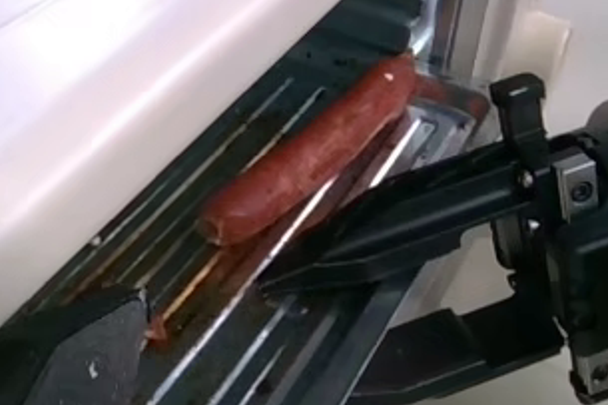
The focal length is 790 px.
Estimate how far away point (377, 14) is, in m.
0.271
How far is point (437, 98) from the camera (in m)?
0.276
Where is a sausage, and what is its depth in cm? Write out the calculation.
Location: (288, 176)
Endpoints: (298, 134), (331, 176)
Apparent span = sqrt((331 - 298)**2 + (176 - 134)**2) = 53 px
True span ~ 1.6 cm
Depth = focal length * true span / apparent span = 790 * 1.6 / 53 = 23.8 cm
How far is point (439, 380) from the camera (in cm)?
22.6
